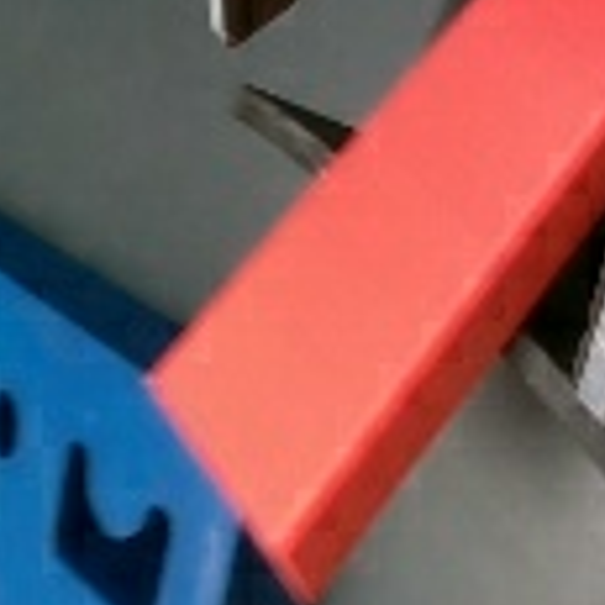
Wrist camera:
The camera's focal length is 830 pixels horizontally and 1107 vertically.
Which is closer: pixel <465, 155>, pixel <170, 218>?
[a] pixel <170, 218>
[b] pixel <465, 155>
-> b
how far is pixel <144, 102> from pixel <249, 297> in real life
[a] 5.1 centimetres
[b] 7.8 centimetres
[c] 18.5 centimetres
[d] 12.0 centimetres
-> c
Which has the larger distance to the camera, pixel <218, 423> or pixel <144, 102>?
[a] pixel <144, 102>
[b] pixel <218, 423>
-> a
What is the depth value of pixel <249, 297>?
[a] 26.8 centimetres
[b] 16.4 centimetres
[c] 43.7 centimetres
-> b
